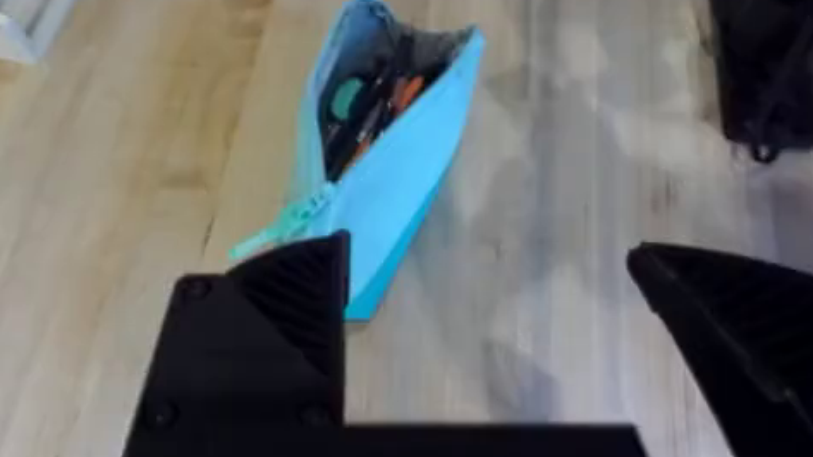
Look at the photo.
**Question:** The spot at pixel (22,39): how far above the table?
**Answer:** Roughly 0.026 meters.

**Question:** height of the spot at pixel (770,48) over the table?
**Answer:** Roughly 0.040 meters.

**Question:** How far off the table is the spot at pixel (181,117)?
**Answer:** Roughly 0.000 meters.

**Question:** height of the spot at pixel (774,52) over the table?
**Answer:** Roughly 0.037 meters.

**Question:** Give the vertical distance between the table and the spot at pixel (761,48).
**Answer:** Roughly 0.035 meters.

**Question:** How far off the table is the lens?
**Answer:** Roughly 0.422 meters.

